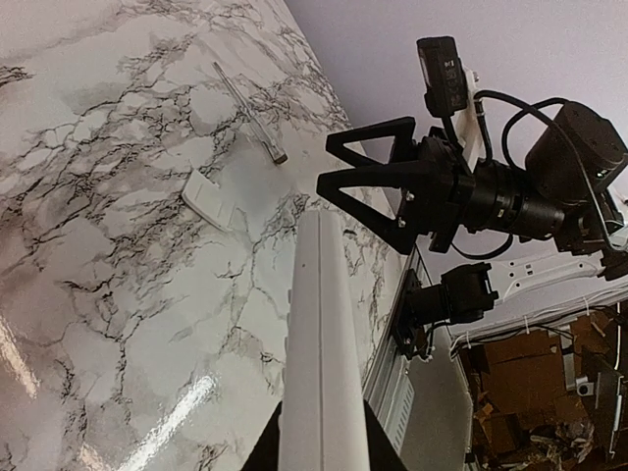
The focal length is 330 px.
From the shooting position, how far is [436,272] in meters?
0.736

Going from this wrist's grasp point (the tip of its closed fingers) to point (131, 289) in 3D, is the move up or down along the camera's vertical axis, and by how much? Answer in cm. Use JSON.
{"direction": "up", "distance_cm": 2.5}

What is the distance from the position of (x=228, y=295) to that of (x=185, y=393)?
0.080 m

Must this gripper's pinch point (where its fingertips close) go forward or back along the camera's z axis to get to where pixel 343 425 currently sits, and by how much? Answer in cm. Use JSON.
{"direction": "back", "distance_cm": 3.9}

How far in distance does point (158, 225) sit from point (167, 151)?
0.061 metres

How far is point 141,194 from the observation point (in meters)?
0.195

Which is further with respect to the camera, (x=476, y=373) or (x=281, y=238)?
(x=476, y=373)

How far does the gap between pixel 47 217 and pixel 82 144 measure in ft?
0.179

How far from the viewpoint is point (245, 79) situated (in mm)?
346

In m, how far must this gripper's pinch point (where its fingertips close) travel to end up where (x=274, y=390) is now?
0.163

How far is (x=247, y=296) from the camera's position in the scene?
25.1 centimetres

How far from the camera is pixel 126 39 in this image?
0.680 feet

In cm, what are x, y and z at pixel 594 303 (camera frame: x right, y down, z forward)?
(64.9, 14.6, 59.1)

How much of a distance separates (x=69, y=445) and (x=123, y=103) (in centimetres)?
21.8

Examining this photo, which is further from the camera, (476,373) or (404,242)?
(476,373)

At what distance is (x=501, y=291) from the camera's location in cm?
44.0

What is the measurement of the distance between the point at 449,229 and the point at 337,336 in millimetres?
173

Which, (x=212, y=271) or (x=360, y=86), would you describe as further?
(x=360, y=86)

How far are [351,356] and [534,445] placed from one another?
347.3 cm

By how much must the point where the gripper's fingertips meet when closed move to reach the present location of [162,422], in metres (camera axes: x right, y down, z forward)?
(-0.091, 0.050, 0.062)

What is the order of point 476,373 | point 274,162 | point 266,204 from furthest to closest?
1. point 476,373
2. point 274,162
3. point 266,204

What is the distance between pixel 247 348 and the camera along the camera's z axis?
9.14 inches

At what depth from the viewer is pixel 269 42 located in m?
0.433

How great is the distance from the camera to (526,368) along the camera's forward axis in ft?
6.461

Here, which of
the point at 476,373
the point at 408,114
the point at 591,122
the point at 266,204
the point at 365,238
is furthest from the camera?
the point at 476,373

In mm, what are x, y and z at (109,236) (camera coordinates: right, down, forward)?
(-123, -3, 167)

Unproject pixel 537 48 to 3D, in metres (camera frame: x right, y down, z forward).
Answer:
(0.418, -0.373, 0.468)
